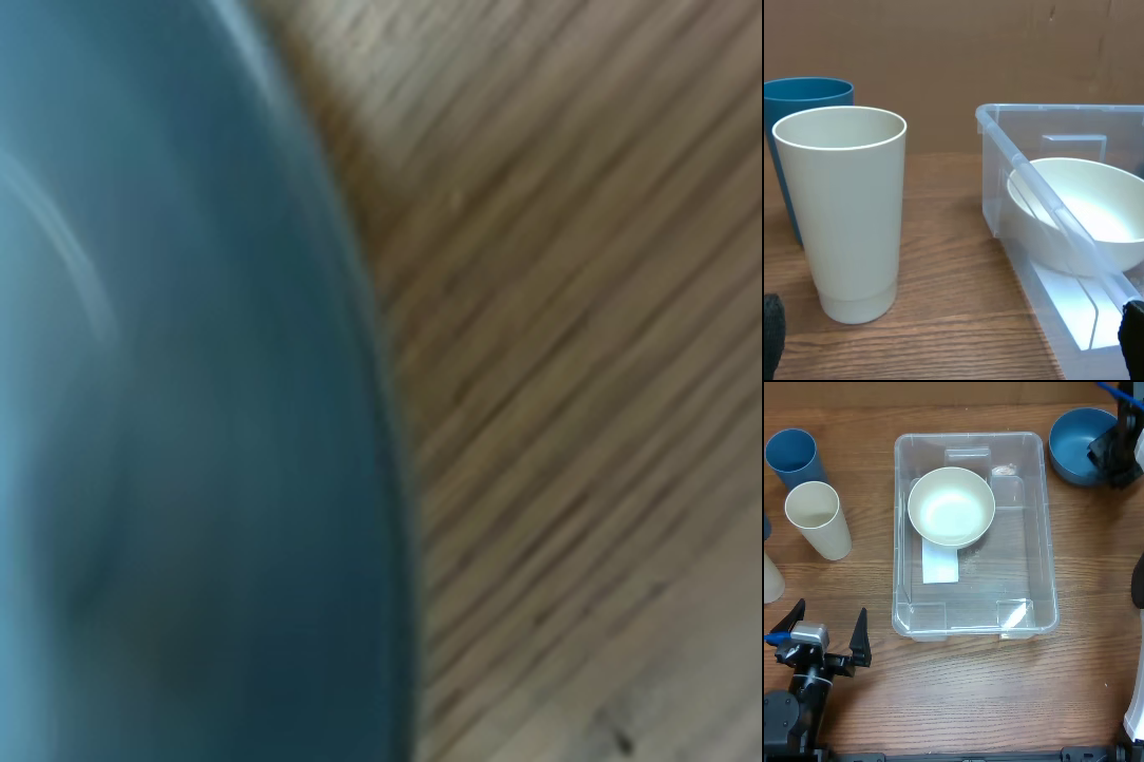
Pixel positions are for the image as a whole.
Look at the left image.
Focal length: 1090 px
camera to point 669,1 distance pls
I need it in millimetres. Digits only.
129
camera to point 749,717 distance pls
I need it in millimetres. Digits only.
144
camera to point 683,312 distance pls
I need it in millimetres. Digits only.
135
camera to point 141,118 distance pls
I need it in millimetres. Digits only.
121
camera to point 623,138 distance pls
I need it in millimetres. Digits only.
132
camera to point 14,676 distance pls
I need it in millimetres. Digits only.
136
